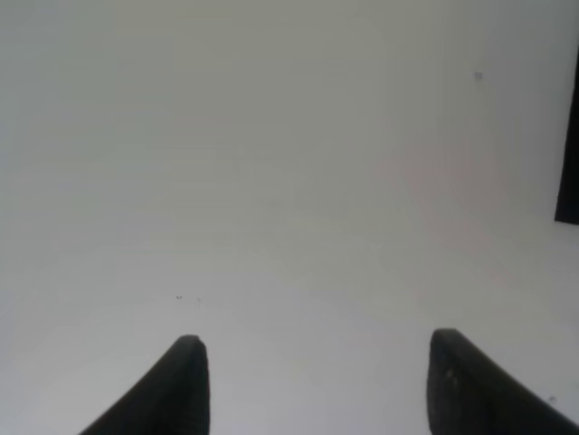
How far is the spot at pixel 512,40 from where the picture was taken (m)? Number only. 0.209
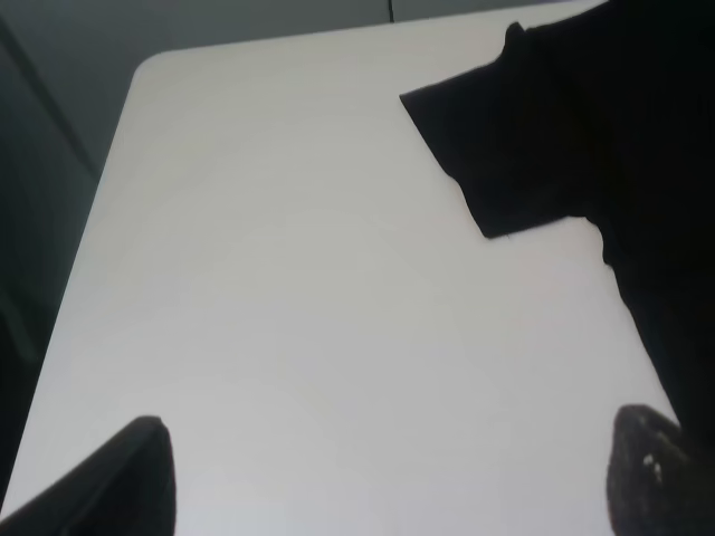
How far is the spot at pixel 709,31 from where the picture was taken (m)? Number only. 0.553
